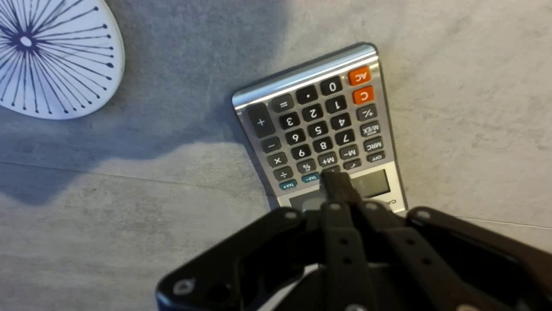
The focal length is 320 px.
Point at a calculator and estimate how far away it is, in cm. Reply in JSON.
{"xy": [313, 111], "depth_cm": 21.6}
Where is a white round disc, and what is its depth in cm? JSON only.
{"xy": [62, 50], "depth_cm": 19.1}
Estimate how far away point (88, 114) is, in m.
0.220
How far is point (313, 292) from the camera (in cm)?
8.6
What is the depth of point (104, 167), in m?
0.247
